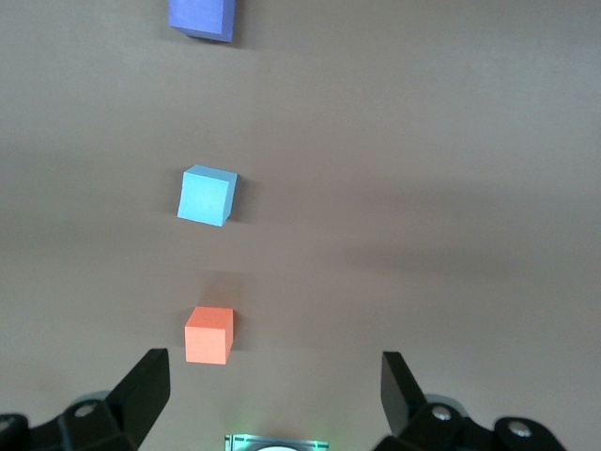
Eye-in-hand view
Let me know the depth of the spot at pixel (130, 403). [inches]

Its depth is about 4.6 in.

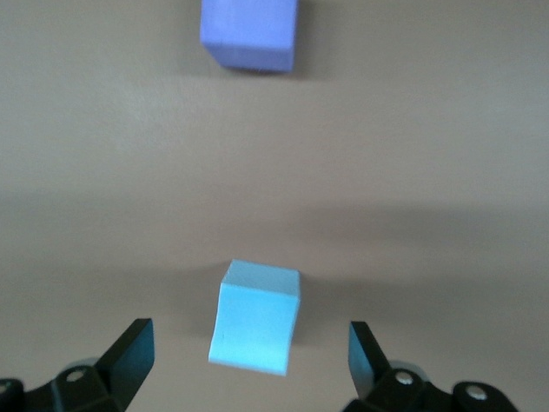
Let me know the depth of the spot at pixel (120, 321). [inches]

Its depth is about 12.4 in.

